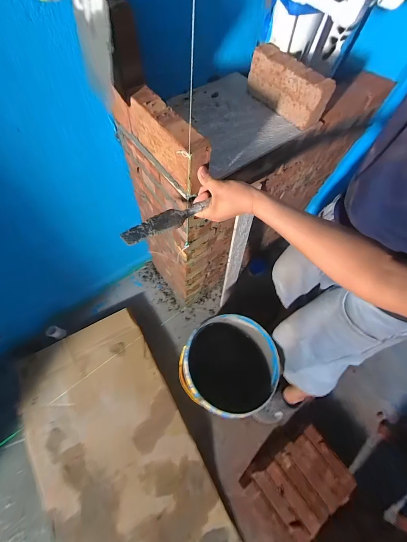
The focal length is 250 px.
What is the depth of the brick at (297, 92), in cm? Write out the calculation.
Opposite edges: (250, 64), (326, 108)
Physical size ≈ 21.4 cm
Size in pixels = √((326 − 250)² + (108 − 64)²) = 88 px
Distance = focal length × physical size ÷ size in pixels = 250 × 21.4 ÷ 88 = 60.8 cm
